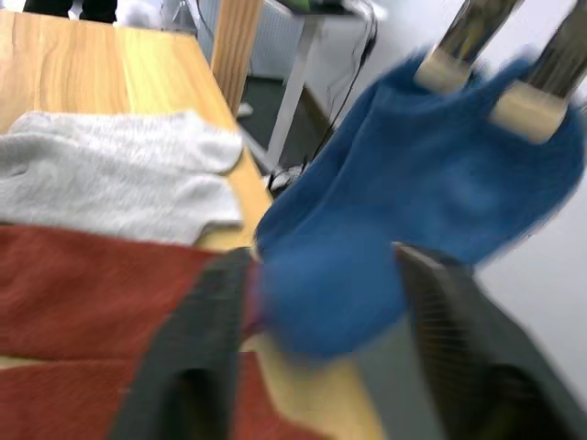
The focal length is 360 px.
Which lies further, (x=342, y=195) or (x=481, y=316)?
(x=342, y=195)

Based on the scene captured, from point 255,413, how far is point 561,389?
0.545 feet

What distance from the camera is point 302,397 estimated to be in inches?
8.19

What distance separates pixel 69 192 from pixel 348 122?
0.198 metres

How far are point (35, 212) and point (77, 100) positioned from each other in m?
0.157

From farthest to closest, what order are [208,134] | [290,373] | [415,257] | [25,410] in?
[208,134] → [290,373] → [25,410] → [415,257]

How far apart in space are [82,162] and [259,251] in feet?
0.491

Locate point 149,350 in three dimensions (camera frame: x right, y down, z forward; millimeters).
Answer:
(-27, 24, 67)

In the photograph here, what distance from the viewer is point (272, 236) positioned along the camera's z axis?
22.8 centimetres

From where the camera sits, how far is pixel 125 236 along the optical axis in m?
0.238

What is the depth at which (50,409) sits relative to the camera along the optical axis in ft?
0.542

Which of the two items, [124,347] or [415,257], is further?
[124,347]

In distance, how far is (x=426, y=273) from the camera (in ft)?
0.267

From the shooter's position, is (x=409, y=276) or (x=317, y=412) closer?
(x=409, y=276)

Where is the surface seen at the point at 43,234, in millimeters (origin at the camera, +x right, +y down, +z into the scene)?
(-155, 9, 220)

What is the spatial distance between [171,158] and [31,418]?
0.206 metres

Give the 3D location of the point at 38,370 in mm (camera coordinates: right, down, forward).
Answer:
(-123, 73, 172)

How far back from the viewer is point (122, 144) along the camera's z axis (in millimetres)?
303

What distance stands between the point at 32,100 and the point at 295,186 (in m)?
0.271

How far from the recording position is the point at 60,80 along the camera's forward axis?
35.4 cm

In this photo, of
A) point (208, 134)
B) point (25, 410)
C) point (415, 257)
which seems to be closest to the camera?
point (415, 257)

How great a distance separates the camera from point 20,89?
324mm

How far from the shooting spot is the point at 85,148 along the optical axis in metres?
0.269
